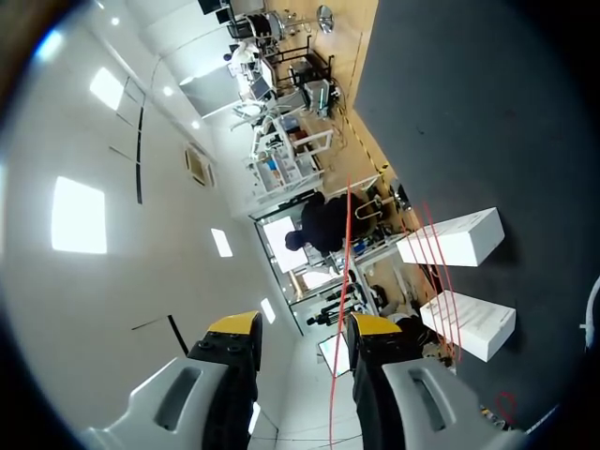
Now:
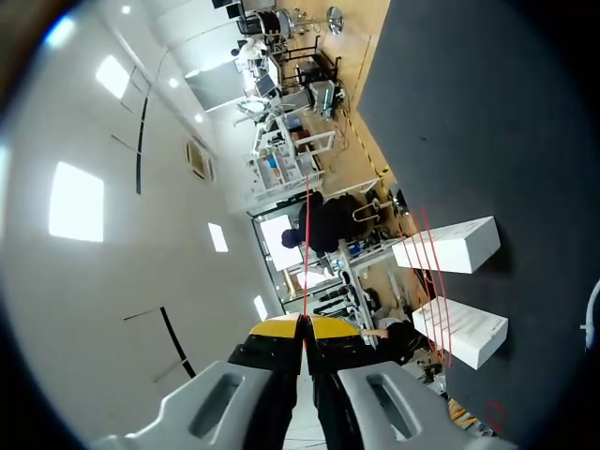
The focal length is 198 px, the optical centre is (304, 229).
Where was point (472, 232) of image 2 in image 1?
[475, 224]
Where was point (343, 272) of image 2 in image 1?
[349, 270]
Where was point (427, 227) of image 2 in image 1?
[430, 221]
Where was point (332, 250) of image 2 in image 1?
[336, 249]
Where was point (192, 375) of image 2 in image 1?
hidden
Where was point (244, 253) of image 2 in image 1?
[248, 257]
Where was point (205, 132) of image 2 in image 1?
[203, 138]
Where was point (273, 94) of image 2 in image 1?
[268, 96]
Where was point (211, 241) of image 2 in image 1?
[215, 246]
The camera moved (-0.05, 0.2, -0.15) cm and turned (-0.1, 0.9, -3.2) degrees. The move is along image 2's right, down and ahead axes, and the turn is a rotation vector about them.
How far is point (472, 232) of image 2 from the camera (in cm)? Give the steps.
In image 1: (475, 224)
Lens distortion: too large to triangulate
Estimated depth: about 23.5 cm
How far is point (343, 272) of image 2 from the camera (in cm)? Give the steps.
In image 1: (349, 270)
Lens distortion: small
With the camera's turn undone = (349, 270) rotated by (0.1, -0.9, 3.2) degrees = (343, 272)
Parallax in x = 343 - 343 = 0 px, too small to triangulate
Estimated depth: about 196.4 cm
